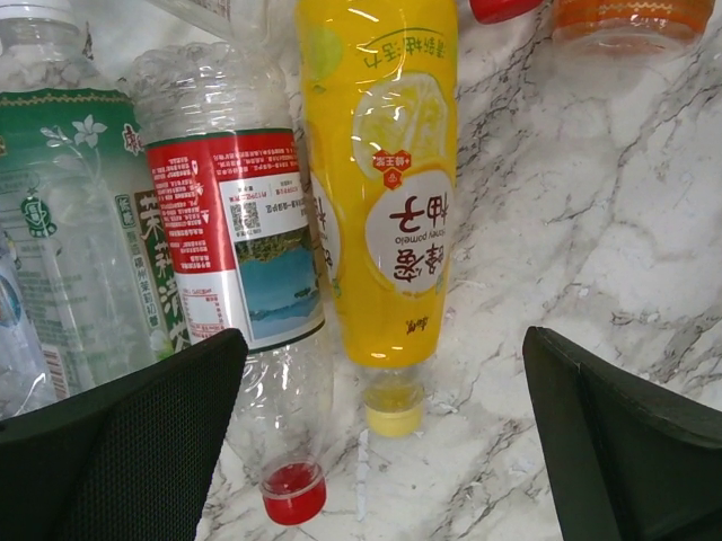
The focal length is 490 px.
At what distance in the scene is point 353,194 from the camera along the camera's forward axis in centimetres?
19.9

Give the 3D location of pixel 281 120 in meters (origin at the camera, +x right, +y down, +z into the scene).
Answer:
(-0.033, -0.064, 0.213)

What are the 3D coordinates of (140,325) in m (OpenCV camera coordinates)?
(-0.095, 0.024, 0.222)

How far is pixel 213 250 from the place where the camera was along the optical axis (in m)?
0.205

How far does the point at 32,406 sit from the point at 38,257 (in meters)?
0.123

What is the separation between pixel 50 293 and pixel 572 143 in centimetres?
25.5

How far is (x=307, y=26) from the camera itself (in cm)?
19.1

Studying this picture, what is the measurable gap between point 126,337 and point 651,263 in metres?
0.270

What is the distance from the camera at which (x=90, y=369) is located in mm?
219

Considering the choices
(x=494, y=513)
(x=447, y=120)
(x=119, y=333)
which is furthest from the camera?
(x=494, y=513)

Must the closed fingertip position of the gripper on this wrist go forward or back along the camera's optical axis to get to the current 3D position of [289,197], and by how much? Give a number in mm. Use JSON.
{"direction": "forward", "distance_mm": 67}

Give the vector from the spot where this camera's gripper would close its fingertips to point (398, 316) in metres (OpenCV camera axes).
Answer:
(0.010, 0.000, 0.068)

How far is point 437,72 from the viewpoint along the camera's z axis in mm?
190

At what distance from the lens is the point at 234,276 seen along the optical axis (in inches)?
8.15

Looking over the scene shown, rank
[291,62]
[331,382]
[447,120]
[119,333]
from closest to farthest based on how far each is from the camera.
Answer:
[447,120] → [119,333] → [291,62] → [331,382]

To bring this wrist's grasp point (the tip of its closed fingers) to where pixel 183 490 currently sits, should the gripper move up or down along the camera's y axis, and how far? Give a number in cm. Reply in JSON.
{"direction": "down", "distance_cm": 2.9}

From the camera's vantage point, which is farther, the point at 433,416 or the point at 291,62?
the point at 433,416

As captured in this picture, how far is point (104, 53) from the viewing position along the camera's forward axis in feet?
0.823

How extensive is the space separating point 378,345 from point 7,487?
16.8 centimetres

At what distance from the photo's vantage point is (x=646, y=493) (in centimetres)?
7.3

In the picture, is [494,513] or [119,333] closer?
[119,333]

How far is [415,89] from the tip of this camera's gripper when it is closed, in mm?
98

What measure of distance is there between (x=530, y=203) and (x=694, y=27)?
0.105m

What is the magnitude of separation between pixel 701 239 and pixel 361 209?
7.88 inches

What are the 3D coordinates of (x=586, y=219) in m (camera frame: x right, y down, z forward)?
(0.124, -0.028, 0.258)

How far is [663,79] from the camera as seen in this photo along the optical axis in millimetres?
242

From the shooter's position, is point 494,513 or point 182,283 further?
point 494,513
